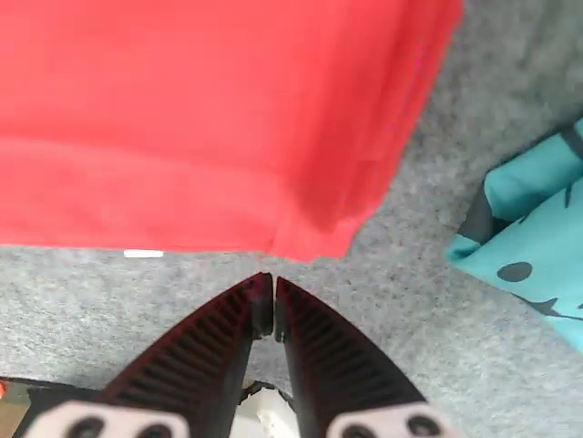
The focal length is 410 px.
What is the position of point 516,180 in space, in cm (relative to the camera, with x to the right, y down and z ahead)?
(7.8, -1.2, 14.1)

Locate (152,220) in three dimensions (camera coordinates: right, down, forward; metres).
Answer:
(-0.059, 0.002, 0.180)

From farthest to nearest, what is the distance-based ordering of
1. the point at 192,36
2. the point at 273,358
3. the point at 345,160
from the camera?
the point at 273,358 → the point at 345,160 → the point at 192,36

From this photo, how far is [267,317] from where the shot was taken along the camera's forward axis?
11.9 cm

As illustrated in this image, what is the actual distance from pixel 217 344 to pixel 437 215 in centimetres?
10.3

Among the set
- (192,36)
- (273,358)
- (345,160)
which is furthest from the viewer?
(273,358)

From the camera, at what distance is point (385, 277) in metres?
0.19

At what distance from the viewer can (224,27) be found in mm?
125

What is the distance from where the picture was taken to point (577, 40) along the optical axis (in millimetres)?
116

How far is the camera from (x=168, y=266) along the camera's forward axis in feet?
0.65

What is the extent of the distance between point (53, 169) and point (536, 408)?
0.29m

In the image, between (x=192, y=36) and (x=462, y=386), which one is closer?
(x=192, y=36)

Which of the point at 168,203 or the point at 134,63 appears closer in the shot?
the point at 134,63

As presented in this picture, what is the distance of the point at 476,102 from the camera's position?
0.431 ft

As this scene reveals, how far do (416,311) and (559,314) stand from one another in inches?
2.35

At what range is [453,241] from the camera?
155 mm

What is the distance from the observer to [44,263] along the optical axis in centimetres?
20.6

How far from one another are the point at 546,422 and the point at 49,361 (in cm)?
31.8

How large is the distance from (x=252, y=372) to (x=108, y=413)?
184mm

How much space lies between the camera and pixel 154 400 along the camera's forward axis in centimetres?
8.1

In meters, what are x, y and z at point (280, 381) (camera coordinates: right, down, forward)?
(-0.005, 0.100, 0.250)

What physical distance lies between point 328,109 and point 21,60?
105mm

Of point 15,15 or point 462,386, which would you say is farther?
point 462,386
